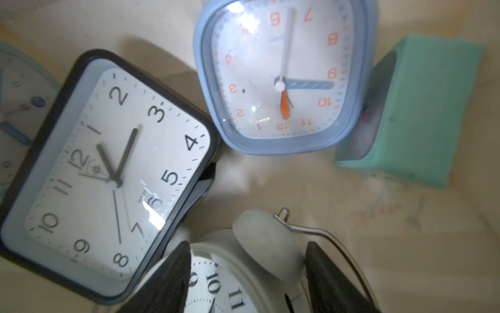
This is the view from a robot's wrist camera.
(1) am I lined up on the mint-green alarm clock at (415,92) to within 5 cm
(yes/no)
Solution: no
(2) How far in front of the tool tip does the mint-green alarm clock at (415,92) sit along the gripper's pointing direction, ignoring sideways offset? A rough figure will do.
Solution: 0.02 m
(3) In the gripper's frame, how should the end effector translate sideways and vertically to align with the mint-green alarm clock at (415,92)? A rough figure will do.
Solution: right: 0.07 m, up: 0.08 m
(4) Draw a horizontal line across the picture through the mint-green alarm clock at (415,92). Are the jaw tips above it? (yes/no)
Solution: no
